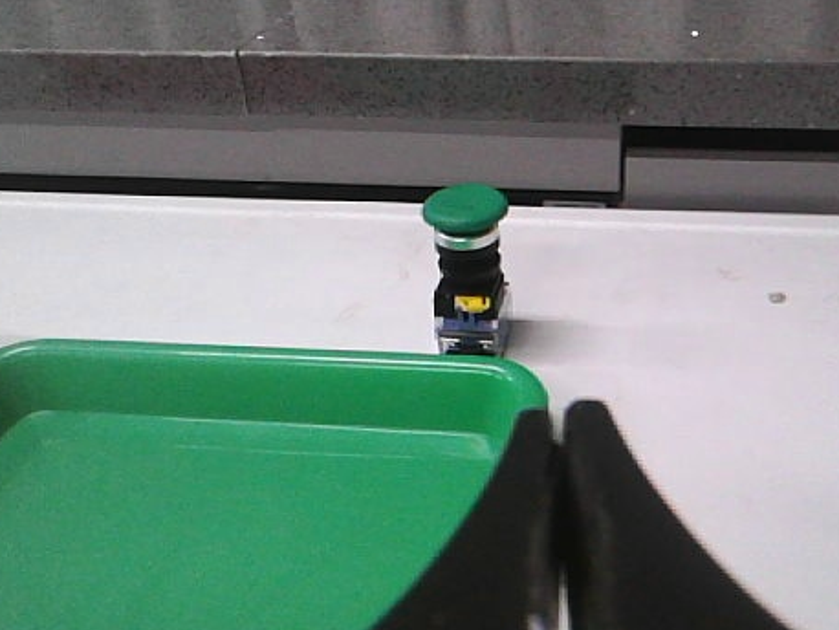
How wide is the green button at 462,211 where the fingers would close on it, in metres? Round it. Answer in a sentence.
To fit around the green button at 462,211, the fingers should spread 0.04 metres.
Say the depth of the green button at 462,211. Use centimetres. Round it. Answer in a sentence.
Looking through the camera, the green button at 462,211 is about 39 centimetres away.
